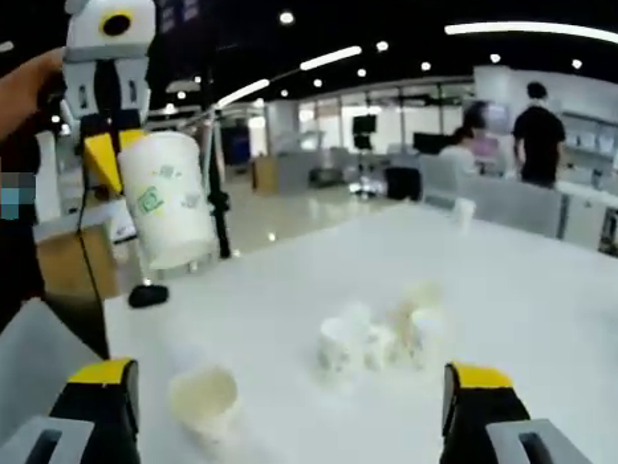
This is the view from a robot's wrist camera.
**Question:** In terms of distance to the camera, which is greater: the spot at pixel (521, 257) or the spot at pixel (260, 184)?
(A) the spot at pixel (521, 257) (B) the spot at pixel (260, 184)
**Answer:** B

**Question:** How far away from the viewer does the spot at pixel (301, 176) sit?
(A) 377.7 in (B) 918.6 in (C) 242.2 in (D) 589.0 in
**Answer:** C

**Question:** What depth would a depth sensor at the camera report for the spot at pixel (515, 214)?
(A) 17.3 in (B) 36.1 in
**Answer:** B

**Question:** Which one's further back, the spot at pixel (110, 322) or the spot at pixel (436, 366)?
(A) the spot at pixel (436, 366) (B) the spot at pixel (110, 322)
**Answer:** B

**Question:** Find the distance between the spot at pixel (299, 206) and the camera.
(A) 327.4 in (B) 120.7 in (C) 198.8 in
**Answer:** C

**Question:** I want to know how far the spot at pixel (515, 214) is from the spot at pixel (260, 184).
(A) 139.6 in (B) 225.8 in (C) 365.2 in
**Answer:** B

